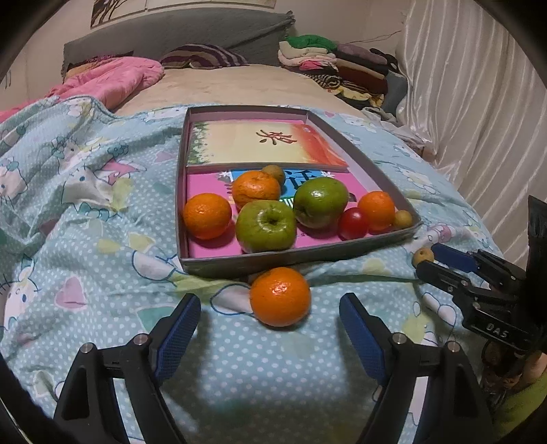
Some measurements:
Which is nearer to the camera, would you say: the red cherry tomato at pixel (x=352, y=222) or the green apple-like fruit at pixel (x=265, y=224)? Should be the green apple-like fruit.
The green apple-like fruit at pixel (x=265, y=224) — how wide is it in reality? About 3.8 centimetres across.
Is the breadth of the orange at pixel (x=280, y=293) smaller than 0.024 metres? No
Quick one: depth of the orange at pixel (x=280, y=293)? Somewhere near 11.8 centimetres.
